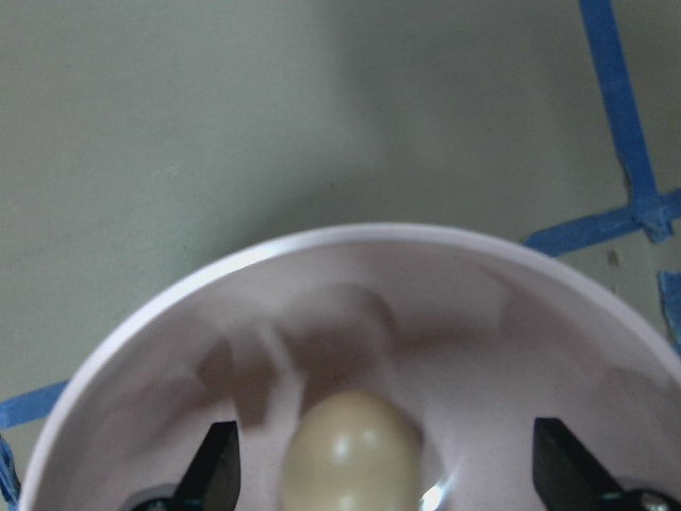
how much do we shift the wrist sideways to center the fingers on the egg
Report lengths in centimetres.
left: 1.0 cm

